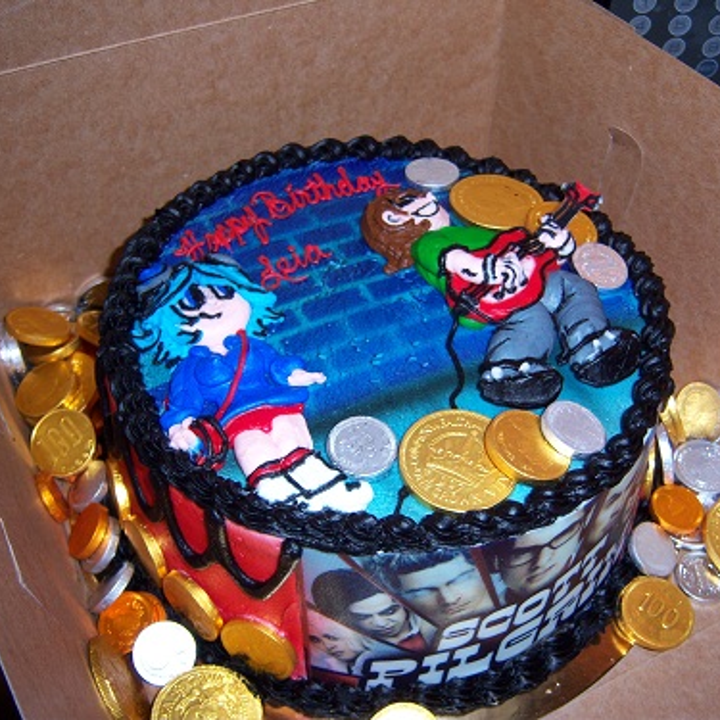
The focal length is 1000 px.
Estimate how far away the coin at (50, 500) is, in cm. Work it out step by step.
Edge pixels: (38, 472), (64, 523)
Actual size ≈ 2.3 cm
Apparent size = sqrt((64 - 38)^2 + (523 - 472)^2) = 57 px
Distance from the camera = focal length * actual size / apparent size = 1000 * 2.3 / 57 = 40.4 cm
